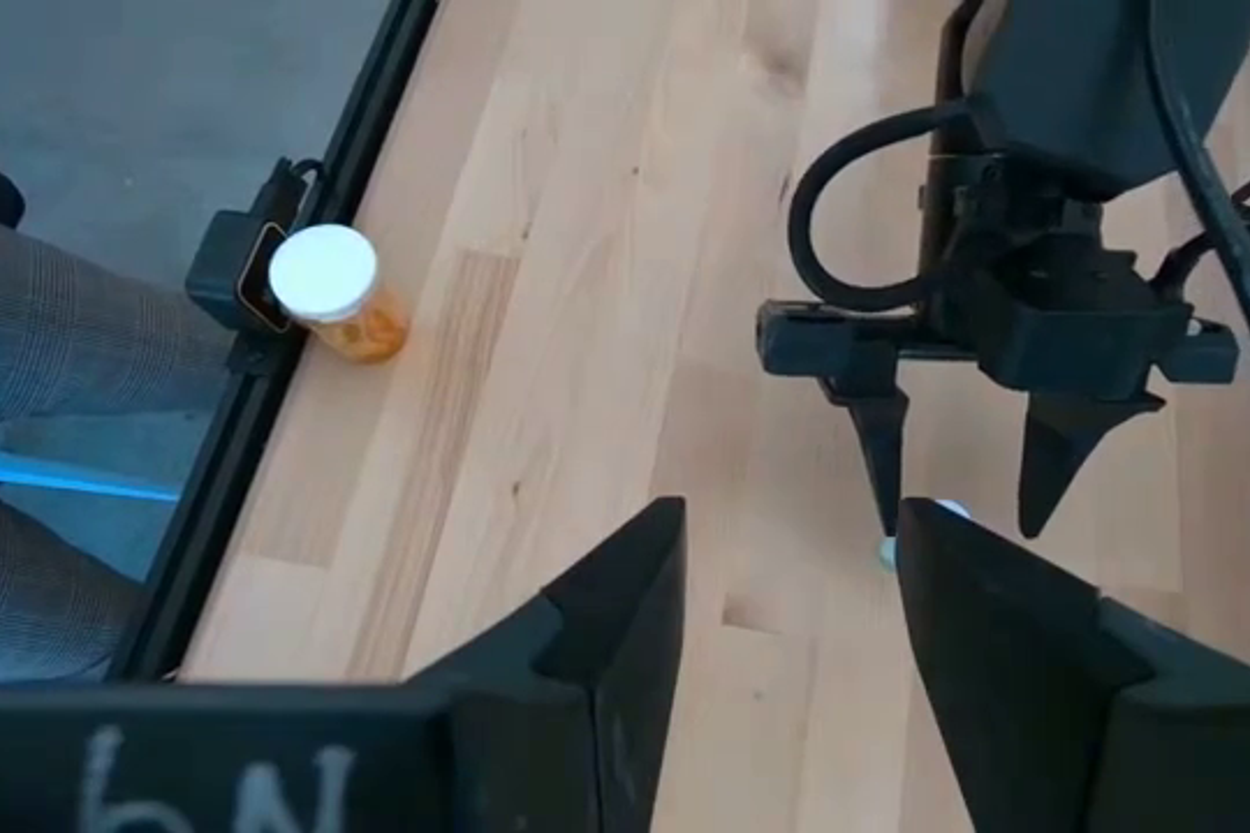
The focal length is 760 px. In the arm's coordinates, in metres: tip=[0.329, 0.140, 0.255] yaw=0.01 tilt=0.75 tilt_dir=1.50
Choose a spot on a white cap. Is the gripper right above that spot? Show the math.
White cap: at (325, 264)
Where the gripper would land: (686, 663)
Gap right in the picture ≈ -0.167 m
Gap up in the picture ≈ 0.162 m
Picture right, in the arm's axes = (cos(yaw), sin(yaw)) = (cos(0.01), sin(0.01)) = (1.000, 0.010)
Picture up, in the arm's axes = (-sin(yaw), cos(yaw)) = (-0.010, 1.000)
Move = gap right × picture right + gap up × picture up = -0.167 × (1.000, 0.010) + 0.162 × (-0.010, 1.000) = (-0.169, 0.160) m
New position = tip + move = (0.329, 0.140) + (-0.169, 0.160) = (0.160, 0.300) m
Distance to move = √((-0.169)² + 0.160²) = 0.233 m
Lined up (within 0.02 m)? 0.233 ≥ 0.02, so no
